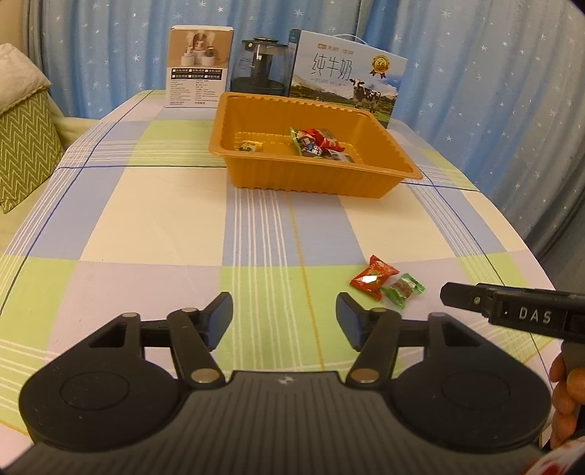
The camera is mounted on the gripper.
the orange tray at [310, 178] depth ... 33.0 centimeters.
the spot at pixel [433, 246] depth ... 32.4 centimeters.
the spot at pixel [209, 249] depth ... 25.8 centimeters.
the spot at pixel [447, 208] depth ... 40.7 centimeters.
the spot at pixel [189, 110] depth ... 52.0 centimeters.
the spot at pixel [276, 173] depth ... 31.7 centimeters.
